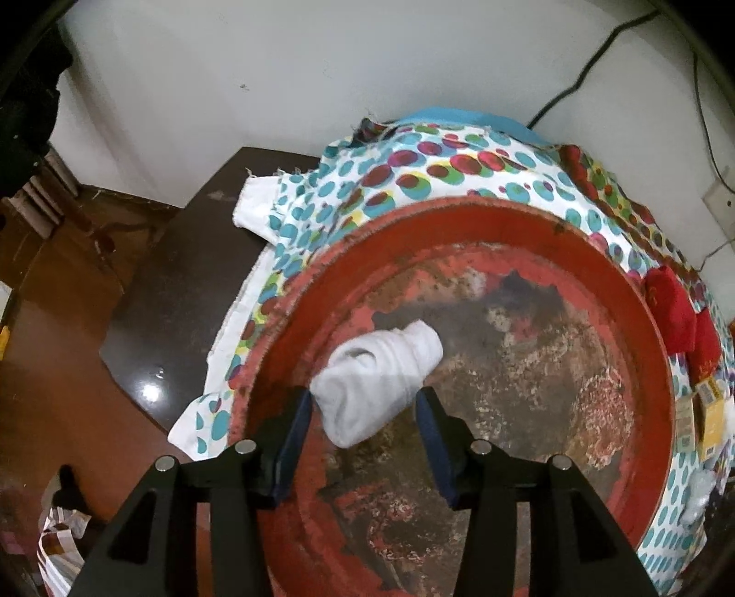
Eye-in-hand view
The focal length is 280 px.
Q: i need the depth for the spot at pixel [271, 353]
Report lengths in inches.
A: 5.2 in
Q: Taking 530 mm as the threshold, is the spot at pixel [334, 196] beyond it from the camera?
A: no
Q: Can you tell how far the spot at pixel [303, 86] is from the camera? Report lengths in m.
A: 0.314 m
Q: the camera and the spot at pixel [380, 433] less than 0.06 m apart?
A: no
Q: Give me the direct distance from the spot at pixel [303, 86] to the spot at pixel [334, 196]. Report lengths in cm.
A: 22.9 cm
